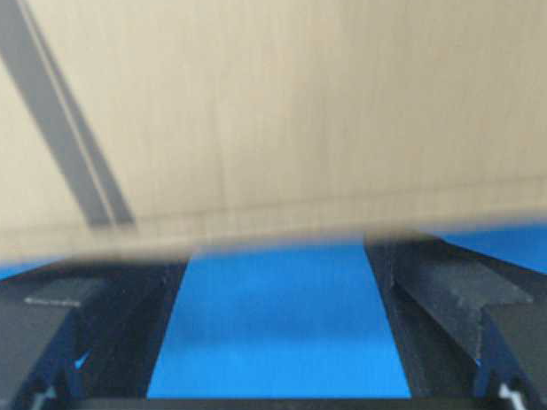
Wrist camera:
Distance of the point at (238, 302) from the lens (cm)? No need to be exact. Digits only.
19

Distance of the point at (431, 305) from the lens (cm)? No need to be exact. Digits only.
11

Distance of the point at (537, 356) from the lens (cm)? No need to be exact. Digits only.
8

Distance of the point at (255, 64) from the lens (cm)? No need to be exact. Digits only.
7

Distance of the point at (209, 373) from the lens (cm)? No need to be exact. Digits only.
19

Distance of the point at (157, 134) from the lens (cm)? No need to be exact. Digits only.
8

